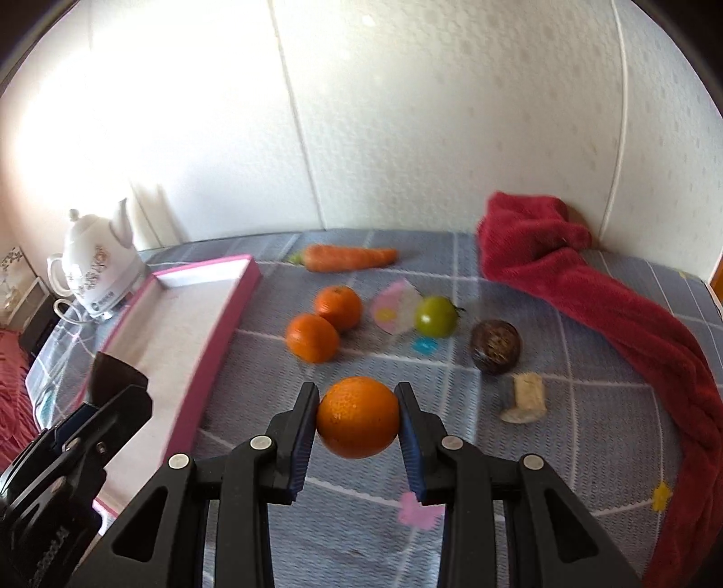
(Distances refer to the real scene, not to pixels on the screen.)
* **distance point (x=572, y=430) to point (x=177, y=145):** 0.574 meters
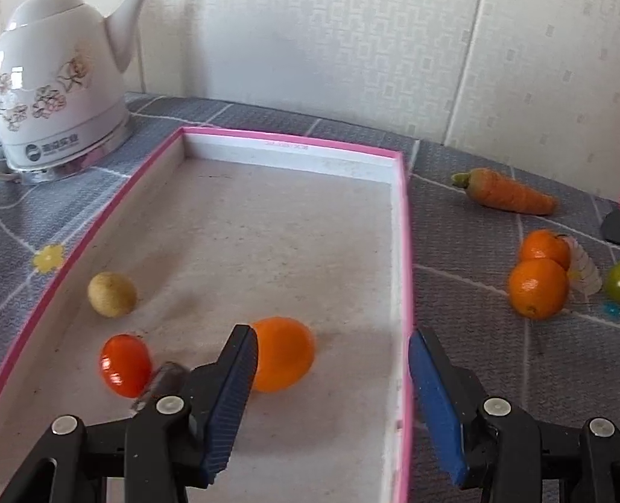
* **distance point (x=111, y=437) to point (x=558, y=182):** 0.422 meters
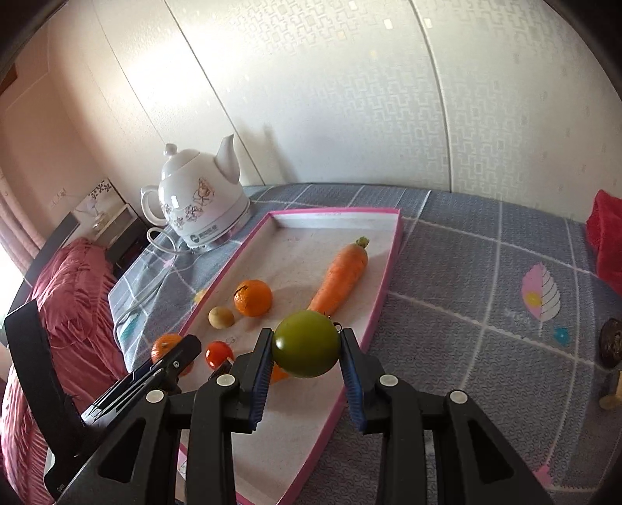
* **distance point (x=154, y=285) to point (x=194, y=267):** 0.113 meters
